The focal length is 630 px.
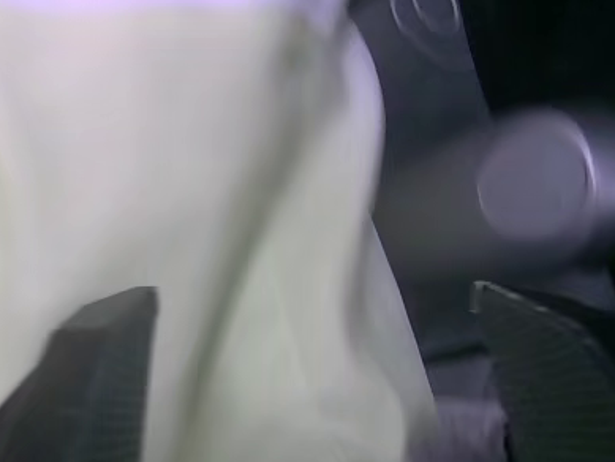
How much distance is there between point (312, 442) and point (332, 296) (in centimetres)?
3.9

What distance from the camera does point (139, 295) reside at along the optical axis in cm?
9.5

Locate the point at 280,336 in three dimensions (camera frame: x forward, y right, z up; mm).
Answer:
(165, -7, -28)

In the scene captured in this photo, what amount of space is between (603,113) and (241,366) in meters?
0.276

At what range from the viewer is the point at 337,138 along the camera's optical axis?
0.604 ft

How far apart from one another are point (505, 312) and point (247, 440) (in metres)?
0.084

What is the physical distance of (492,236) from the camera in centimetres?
34.6

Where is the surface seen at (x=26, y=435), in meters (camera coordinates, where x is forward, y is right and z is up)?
(0.062, -0.030, -0.022)

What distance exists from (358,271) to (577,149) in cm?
19.3

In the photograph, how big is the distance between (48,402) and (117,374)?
0.011 metres

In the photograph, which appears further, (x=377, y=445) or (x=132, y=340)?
(x=377, y=445)

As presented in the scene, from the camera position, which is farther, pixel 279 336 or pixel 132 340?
pixel 279 336

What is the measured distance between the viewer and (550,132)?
33.0 cm

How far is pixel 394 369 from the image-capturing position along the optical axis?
0.583ft

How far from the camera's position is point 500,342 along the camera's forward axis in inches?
3.94

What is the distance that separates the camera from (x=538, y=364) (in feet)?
0.290

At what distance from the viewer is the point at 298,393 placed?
6.39 inches

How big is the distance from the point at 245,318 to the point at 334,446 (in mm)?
41

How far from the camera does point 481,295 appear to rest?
0.107m

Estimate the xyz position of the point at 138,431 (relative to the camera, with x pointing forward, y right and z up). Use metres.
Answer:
(0.082, -0.023, -0.027)
